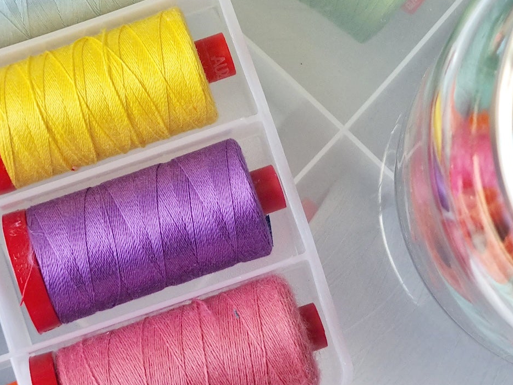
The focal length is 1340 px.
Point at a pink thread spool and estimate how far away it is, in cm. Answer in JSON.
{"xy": [177, 374], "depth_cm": 31.9}
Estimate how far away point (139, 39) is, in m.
0.326
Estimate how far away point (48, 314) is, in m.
0.326
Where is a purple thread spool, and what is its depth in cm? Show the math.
Pixel: (141, 233)
Edges: (17, 275), (279, 186)
Apparent size = √((279 − 17)² + (275 − 186)²) = 277 px
Real size ≈ 6.7 cm
Distance = focal length × real size / apparent size = 1340 × 6.7 / 277 = 32.4 cm
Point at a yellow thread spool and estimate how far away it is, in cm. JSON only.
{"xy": [96, 98], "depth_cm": 32.3}
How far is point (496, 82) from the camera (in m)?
0.267
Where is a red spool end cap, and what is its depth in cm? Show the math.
Pixel: (28, 272)
Edges: (9, 212), (47, 330)
Apparent size = √((47 − 9)² + (330 − 212)²) = 124 px
Real size ≈ 3.0 cm
Distance = focal length × real size / apparent size = 1340 × 3.0 / 124 = 32.4 cm
